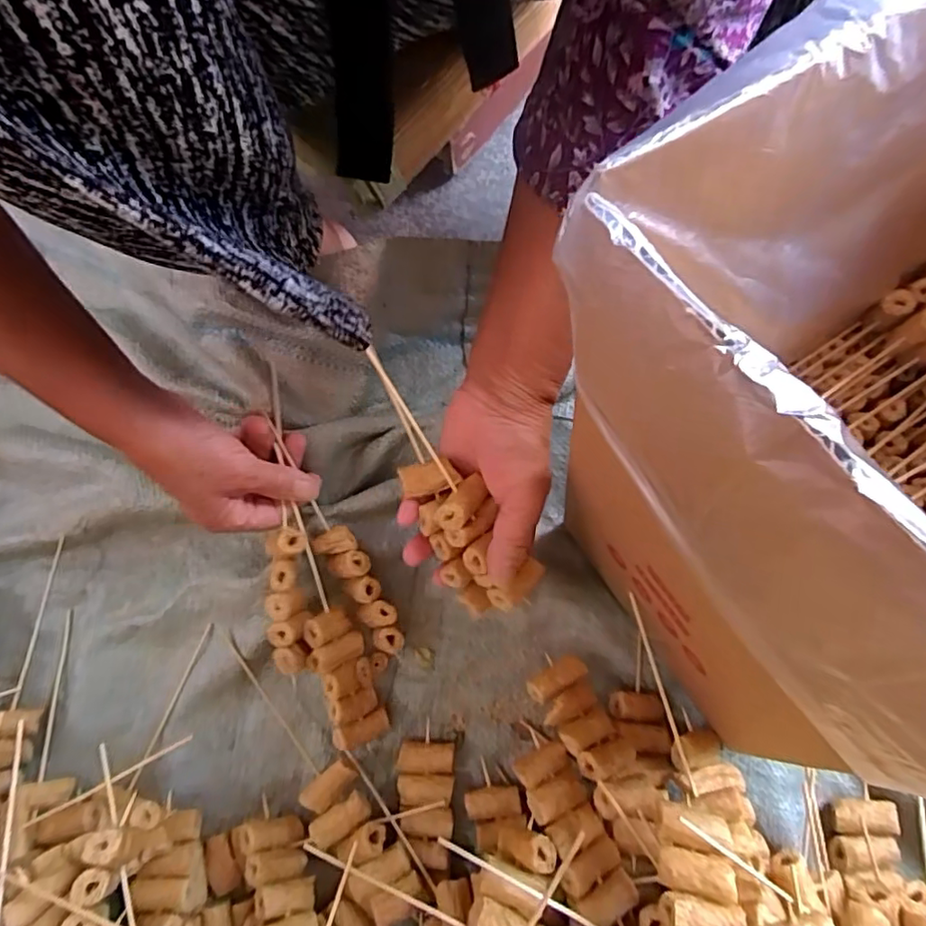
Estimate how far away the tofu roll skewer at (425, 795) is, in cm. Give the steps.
Edge pixels: (427, 736), (425, 868)
True size ≈ 9.2 cm
Size in the image = √((427 - 425)² + (868 - 736)²) = 132 px
Focal length ≈ 590 px
Distance from the camera = focal length · true size / size in the image = 590 · 9.2 / 132 = 41.1 cm
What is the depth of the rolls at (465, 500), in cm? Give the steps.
Edge pixels: (365, 352), (531, 595)
True size ≈ 19.2 cm
Size in the image = √((531 - 365)² + (595 - 352)²) = 294 px
Distance from the camera = focal length · true size / size in the image = 590 · 19.2 / 294 = 38.5 cm
